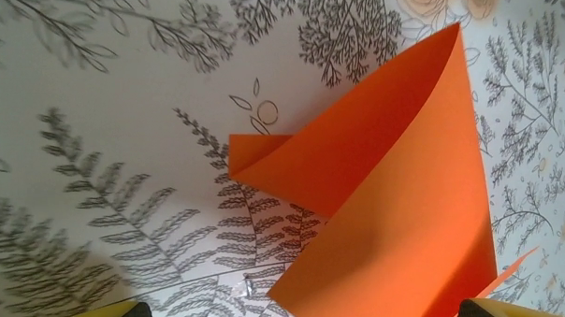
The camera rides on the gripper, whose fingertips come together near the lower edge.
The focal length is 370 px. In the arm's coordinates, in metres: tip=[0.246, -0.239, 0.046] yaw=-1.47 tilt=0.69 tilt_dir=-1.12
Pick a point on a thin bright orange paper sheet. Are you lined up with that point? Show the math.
Thin bright orange paper sheet: at (362, 306)
Where the gripper would land if it went straight down: (242, 270)
Gap right in the picture ≈ 0.027 m
Gap up in the picture ≈ -0.010 m
Picture right, in the arm's axes = (cos(yaw), sin(yaw)) = (cos(-1.47), sin(-1.47)) = (0.101, -0.995)
Picture up, in the arm's axes = (-sin(yaw), cos(yaw)) = (0.995, 0.101)
Move = gap right * picture right + gap up * picture up = 0.027 * (0.101, -0.995) + (-0.010) * (0.995, 0.101) = (-0.007, -0.028) m
Goal = tip + move = (0.246, -0.239) + (-0.007, -0.028) = (0.239, -0.267) m
Length of the move = sqrt((-0.007)^2 + (-0.028)^2) = 0.029 m
Lined up (within 0.02 m)? 0.029 >= 0.02, so no
